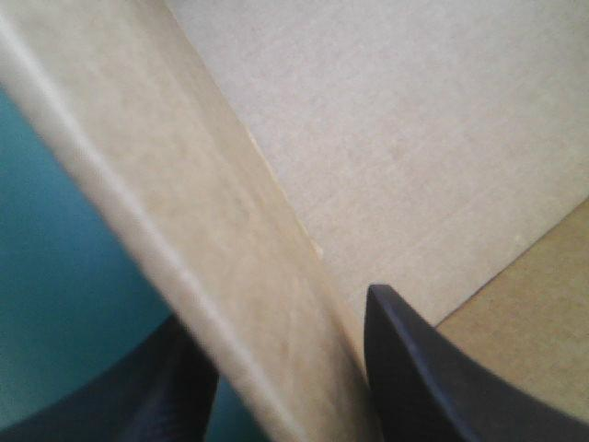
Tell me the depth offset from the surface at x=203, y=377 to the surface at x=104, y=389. -0.028 m.
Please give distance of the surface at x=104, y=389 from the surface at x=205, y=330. 0.022 m.
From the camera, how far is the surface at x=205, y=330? 0.065 m.
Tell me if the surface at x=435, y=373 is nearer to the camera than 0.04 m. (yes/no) No.
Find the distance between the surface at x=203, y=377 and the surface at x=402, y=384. 0.042 m.
